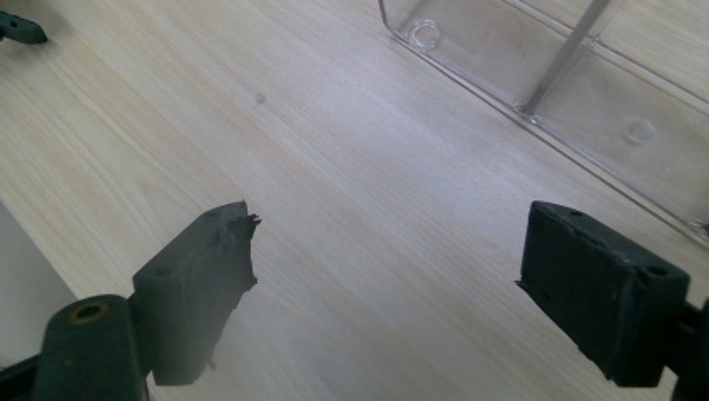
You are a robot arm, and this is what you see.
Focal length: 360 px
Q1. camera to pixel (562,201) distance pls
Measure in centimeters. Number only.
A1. 15.5

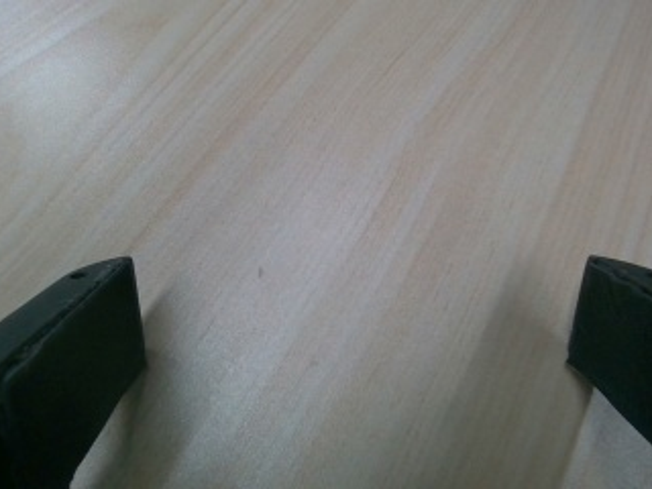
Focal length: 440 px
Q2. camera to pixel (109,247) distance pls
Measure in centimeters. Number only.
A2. 10.7

